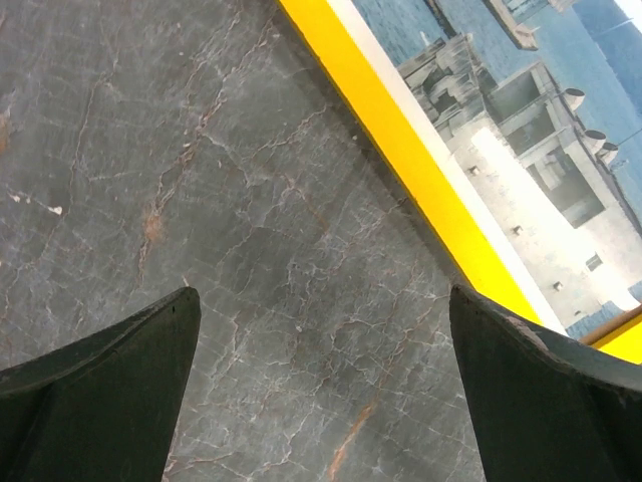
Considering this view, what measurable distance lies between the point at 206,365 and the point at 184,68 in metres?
0.172

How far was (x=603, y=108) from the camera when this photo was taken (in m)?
0.243

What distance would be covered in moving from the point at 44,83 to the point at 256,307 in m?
0.176

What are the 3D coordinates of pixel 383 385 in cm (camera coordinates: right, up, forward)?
(3.8, -8.6, 25.9)

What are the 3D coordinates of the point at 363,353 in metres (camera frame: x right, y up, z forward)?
(0.025, -0.067, 0.257)

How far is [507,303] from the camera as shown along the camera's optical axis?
24.0cm

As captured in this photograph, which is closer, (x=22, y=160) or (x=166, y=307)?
(x=166, y=307)

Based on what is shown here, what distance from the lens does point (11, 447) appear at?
61 mm

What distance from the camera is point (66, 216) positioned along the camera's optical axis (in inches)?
9.97

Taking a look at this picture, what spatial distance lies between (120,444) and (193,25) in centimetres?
22.6

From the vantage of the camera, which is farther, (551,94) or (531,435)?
(551,94)

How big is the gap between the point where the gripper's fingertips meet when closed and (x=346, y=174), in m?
0.117

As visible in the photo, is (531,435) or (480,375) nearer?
(531,435)

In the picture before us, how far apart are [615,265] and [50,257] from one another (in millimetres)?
330

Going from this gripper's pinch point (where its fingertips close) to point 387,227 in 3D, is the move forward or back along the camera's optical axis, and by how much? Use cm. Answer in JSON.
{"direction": "forward", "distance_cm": 10.2}

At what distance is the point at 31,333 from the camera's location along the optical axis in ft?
0.849

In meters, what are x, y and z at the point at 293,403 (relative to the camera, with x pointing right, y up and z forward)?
(-0.017, -0.097, 0.260)

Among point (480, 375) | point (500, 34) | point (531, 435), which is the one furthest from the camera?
point (500, 34)

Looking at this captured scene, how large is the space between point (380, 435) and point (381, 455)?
0.013 metres

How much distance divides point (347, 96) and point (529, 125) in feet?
0.343

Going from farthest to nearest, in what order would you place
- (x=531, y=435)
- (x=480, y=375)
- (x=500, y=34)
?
(x=500, y=34), (x=480, y=375), (x=531, y=435)

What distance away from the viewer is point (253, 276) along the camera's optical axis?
25.4cm

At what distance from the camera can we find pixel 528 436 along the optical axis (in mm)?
90

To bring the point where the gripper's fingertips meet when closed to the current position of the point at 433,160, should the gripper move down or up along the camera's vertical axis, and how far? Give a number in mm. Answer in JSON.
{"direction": "up", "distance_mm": 63}

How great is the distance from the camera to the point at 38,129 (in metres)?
0.250

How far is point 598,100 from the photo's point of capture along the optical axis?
24.3 cm

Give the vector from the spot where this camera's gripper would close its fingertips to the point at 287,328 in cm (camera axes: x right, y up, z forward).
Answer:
(-2.0, -3.3, 10.8)
